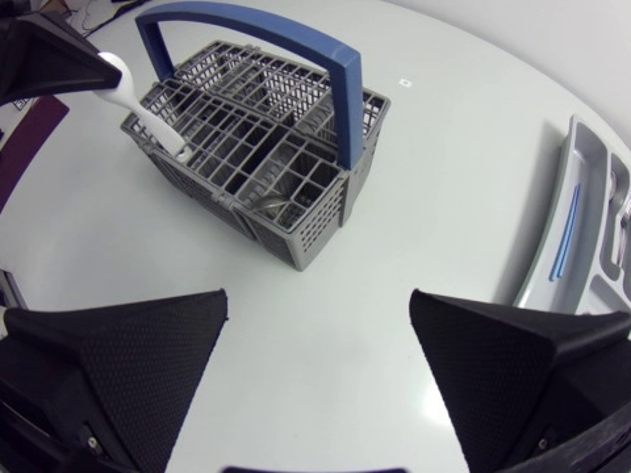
Input: How far is the spot at pixel [358, 154] from where the picture was taken? (in cm) Leave out the unit.
Output: 20.1
Input: What distance is the spot at pixel [540, 138] from the camera at? (in cm) Leave out the unit.
Output: 35.8
Input: How far is the spot at pixel [249, 338] away from the spot at pixel [358, 154]? (in cm) Leave out the unit.
Output: 20.3
Input: does the spot at pixel [249, 338] sit further than 13 centimeters away from the lens
True or false?
Output: True.
Input: the depth at the spot at pixel [189, 172]? (in cm) Leave out the unit.
Output: 21.0
